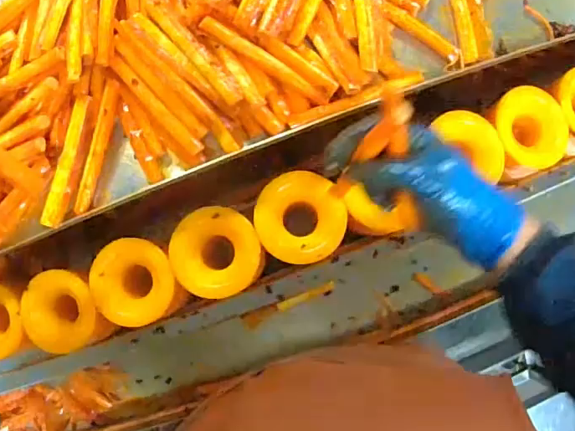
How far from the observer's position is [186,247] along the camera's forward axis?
1.573 feet

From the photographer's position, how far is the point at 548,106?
0.482m

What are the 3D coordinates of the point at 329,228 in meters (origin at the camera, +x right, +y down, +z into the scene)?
(0.040, 0.012, 0.487)

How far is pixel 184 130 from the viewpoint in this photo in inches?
17.01

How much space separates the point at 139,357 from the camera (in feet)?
2.126

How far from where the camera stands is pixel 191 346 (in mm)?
658

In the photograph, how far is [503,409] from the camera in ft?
0.827

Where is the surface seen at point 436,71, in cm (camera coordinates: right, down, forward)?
(14.0, -13.3, 45.4)

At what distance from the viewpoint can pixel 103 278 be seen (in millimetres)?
477

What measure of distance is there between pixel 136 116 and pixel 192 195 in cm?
20.7

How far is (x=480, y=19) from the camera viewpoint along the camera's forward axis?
44.6 cm

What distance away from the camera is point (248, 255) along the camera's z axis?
1.587 feet

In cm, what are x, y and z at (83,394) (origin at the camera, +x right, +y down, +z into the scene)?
(-27.0, 24.1, 62.7)
